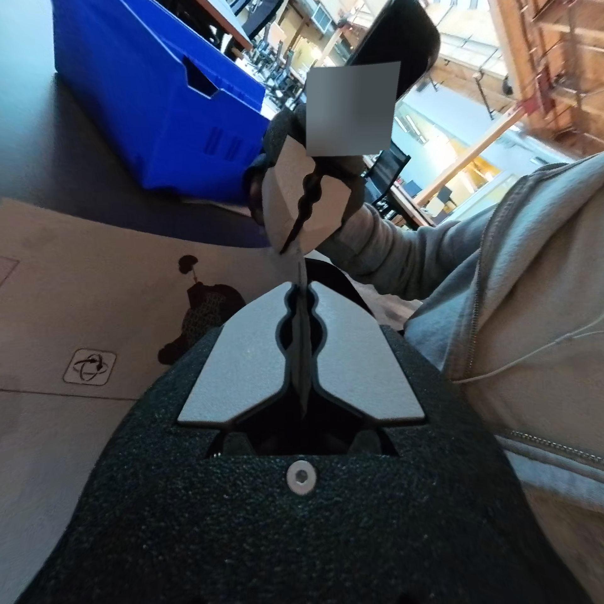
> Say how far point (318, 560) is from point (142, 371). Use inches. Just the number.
5.3
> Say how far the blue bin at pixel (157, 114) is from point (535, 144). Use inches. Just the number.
244.8
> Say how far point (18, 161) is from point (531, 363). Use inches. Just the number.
15.8
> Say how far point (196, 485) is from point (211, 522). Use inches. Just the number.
0.3
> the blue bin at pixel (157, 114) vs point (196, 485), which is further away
blue bin at pixel (157, 114)
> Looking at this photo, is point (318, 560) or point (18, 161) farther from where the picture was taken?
point (18, 161)
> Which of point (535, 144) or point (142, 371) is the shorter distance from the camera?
point (142, 371)
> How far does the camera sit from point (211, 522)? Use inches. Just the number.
1.7
